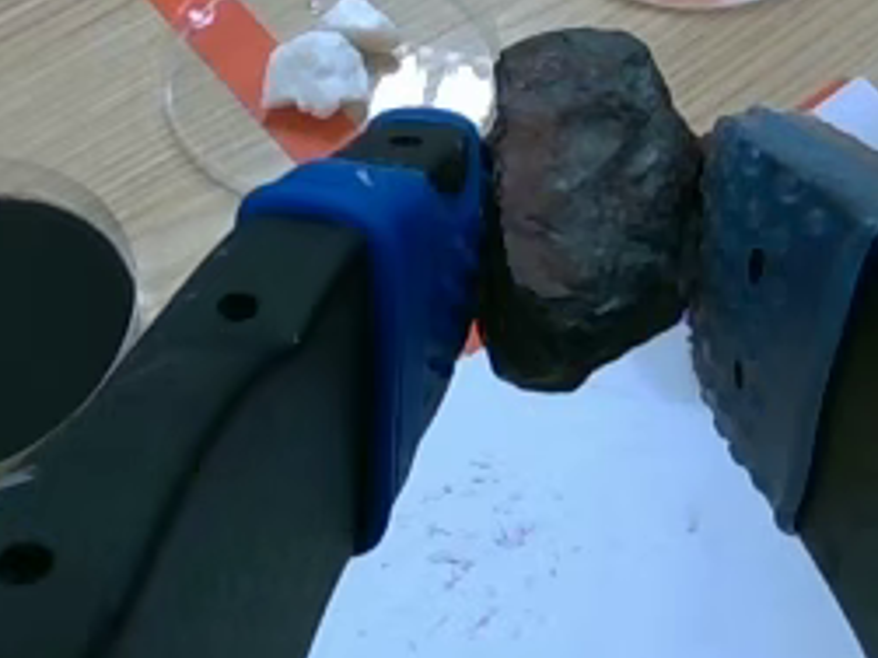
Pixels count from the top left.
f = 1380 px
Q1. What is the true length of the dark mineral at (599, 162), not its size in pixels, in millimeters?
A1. Around 38 mm.

